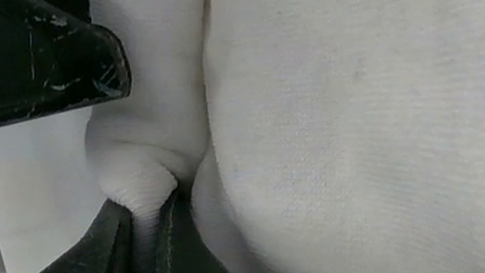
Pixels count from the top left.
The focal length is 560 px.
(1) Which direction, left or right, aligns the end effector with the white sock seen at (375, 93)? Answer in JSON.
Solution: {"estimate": "right"}
